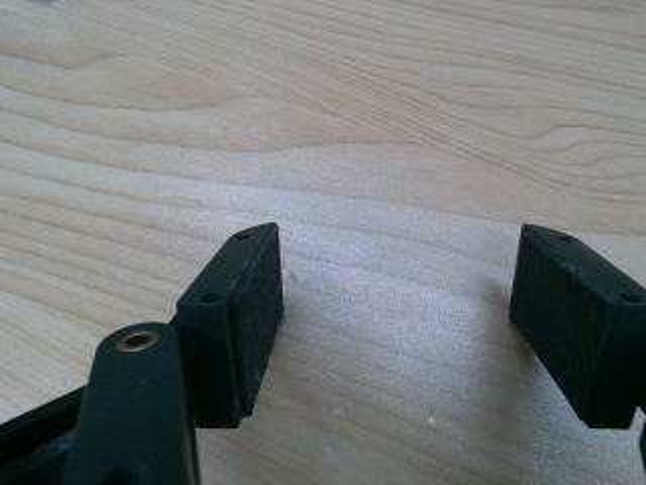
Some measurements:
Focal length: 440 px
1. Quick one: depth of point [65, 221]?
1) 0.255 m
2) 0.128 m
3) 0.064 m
2
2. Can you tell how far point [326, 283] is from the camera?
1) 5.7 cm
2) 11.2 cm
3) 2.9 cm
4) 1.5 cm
2
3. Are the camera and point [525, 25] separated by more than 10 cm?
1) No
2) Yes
2
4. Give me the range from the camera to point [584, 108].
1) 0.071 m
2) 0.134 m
2
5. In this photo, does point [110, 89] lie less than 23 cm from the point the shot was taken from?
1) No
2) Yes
2
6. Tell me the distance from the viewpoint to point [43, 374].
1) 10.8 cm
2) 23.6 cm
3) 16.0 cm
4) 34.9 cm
1
